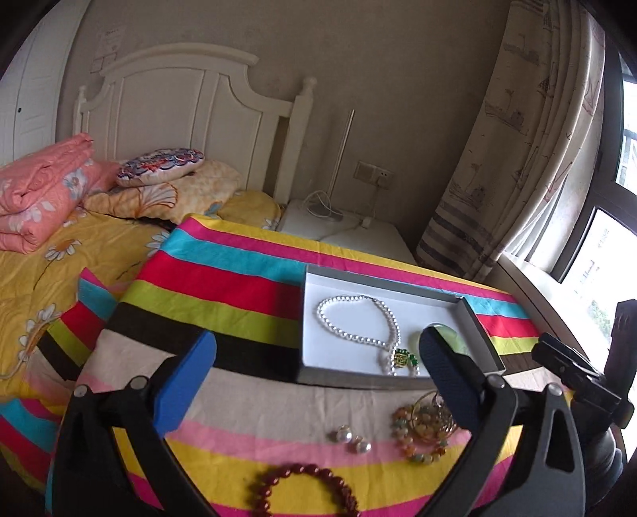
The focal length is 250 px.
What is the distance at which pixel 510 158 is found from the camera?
0.618m

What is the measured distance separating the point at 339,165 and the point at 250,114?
17.84 inches

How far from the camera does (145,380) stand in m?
0.060

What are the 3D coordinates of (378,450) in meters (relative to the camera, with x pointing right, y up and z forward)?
(0.056, -0.175, 0.172)

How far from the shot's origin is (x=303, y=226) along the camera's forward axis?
2.882 ft

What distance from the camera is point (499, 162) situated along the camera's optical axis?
66.4cm

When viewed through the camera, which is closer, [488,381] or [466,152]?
[488,381]

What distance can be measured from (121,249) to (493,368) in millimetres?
867

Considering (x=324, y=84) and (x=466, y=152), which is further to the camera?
(x=324, y=84)

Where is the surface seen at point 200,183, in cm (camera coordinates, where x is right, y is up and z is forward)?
(-42.2, 28.5, 78.4)

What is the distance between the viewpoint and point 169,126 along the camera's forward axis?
0.893 m

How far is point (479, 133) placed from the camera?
0.697 metres

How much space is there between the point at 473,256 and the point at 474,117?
70.3cm

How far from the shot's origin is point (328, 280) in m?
0.356

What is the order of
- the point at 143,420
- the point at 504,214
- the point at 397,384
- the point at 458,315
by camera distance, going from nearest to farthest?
the point at 143,420 < the point at 397,384 < the point at 458,315 < the point at 504,214

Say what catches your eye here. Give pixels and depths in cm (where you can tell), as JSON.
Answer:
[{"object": "green pendant", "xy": [404, 358], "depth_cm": 27.0}, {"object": "bed", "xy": [59, 247]}, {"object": "dark red bead bracelet", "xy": [306, 489]}, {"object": "shallow white box", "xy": [402, 294], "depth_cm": 37.6}, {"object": "pearl necklace", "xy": [358, 322]}, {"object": "curtain", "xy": [517, 158]}]

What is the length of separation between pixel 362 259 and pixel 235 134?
85.7cm

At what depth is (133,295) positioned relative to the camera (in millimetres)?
239
